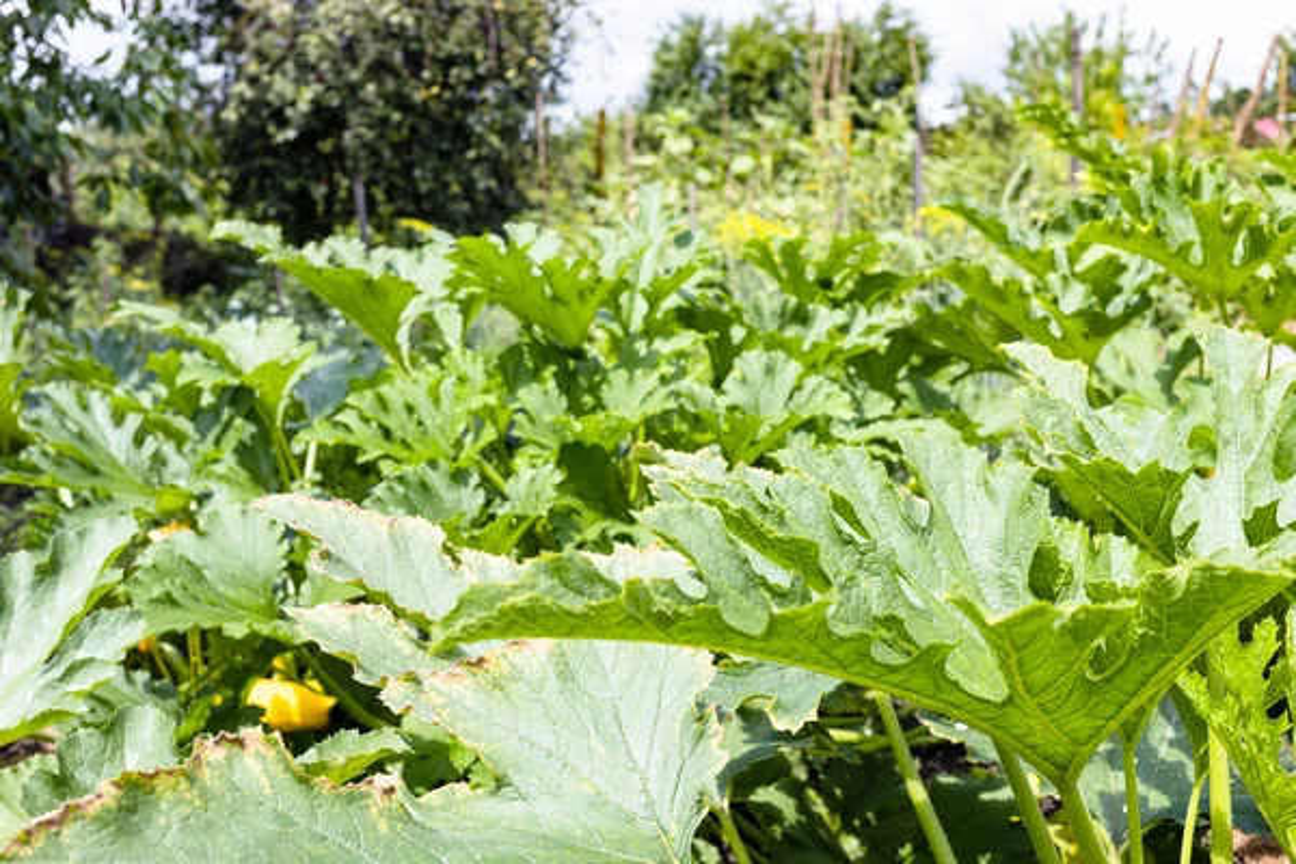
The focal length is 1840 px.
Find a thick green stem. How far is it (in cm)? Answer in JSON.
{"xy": [342, 694], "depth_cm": 153.8}
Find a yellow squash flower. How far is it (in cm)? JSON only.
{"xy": [290, 705], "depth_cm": 170.9}
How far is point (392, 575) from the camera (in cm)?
120.7
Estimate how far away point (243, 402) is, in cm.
176.8
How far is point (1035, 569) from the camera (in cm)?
110.6
